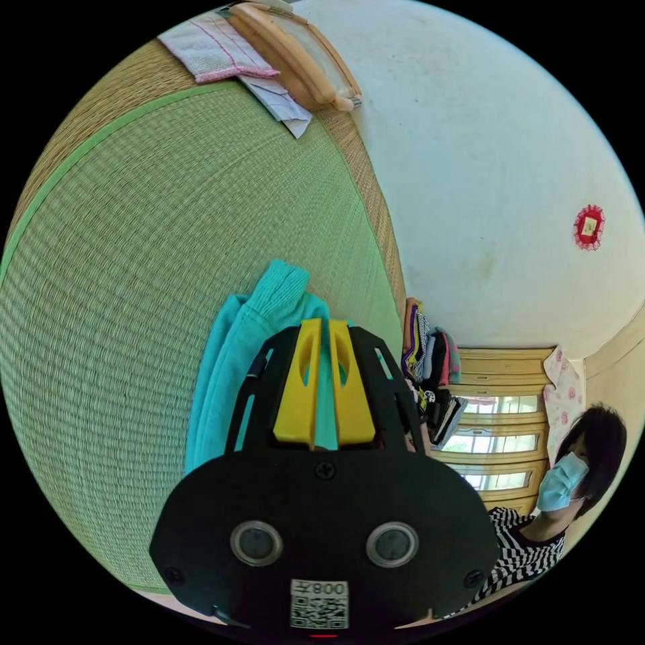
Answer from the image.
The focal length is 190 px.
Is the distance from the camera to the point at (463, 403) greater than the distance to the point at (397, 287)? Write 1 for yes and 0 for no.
1
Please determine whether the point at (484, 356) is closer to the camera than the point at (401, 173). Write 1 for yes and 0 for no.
0
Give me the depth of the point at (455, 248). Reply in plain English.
The camera's distance to the point at (455, 248) comes out to 1.04 meters.
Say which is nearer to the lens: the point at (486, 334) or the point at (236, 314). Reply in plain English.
Checking the point at (486, 334) against the point at (236, 314), the one with less depth is the point at (236, 314).
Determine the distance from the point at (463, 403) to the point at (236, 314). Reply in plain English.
A string stretched from the point at (463, 403) to the point at (236, 314) would measure 2.33 meters.
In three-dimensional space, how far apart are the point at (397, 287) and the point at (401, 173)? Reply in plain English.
The estimated distance from the point at (401, 173) to the point at (397, 287) is 0.72 meters.
